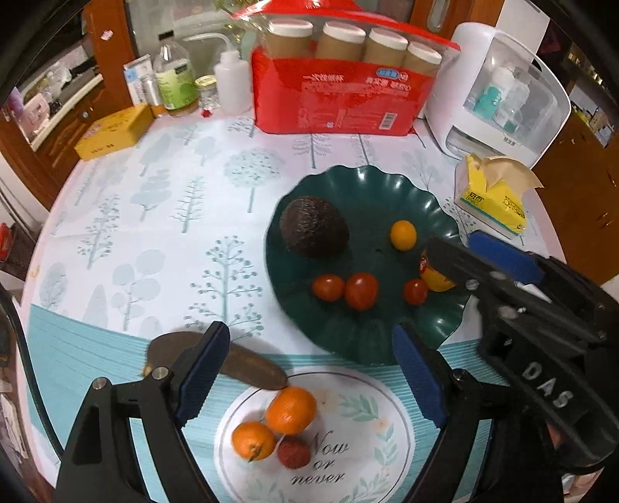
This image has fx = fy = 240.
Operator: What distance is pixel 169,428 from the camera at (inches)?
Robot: 1.9 in
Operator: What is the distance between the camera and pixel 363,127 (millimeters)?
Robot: 344 mm
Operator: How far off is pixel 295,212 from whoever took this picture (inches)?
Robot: 8.4 in
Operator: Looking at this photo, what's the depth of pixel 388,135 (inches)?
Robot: 14.5 in
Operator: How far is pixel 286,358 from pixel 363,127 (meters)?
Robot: 0.360 m
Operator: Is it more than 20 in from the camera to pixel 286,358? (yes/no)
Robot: no
